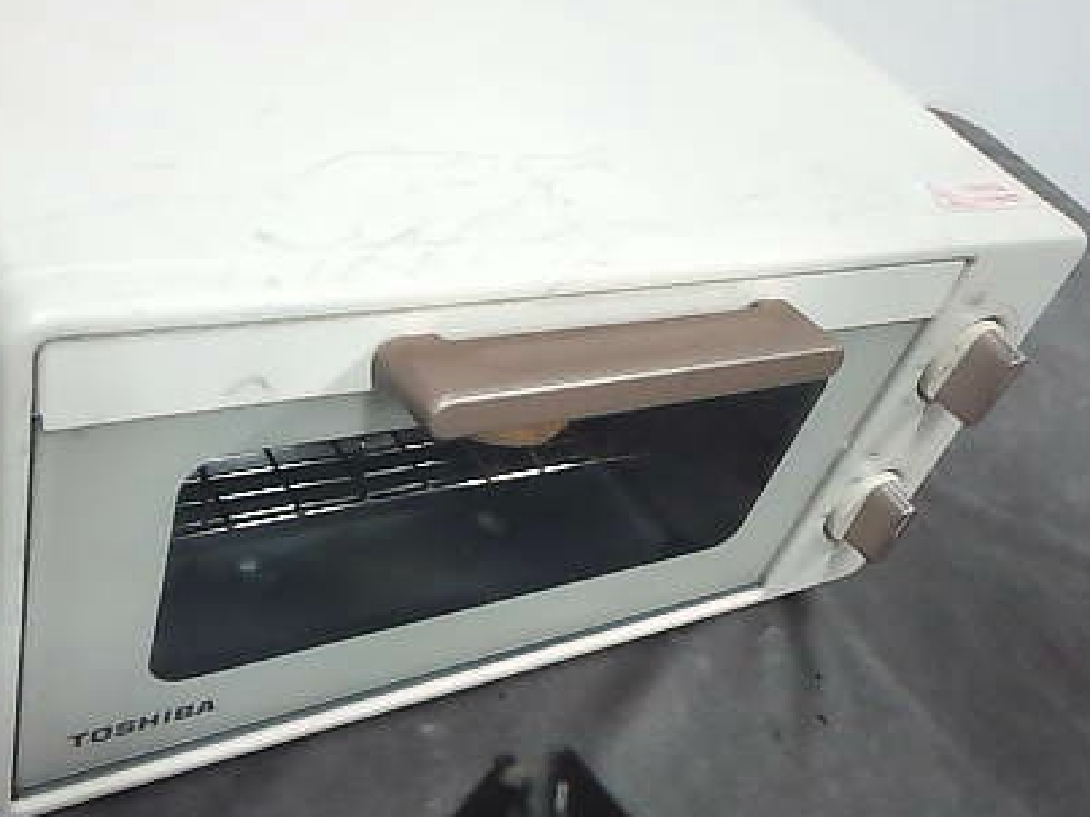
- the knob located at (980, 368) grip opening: 1.3in
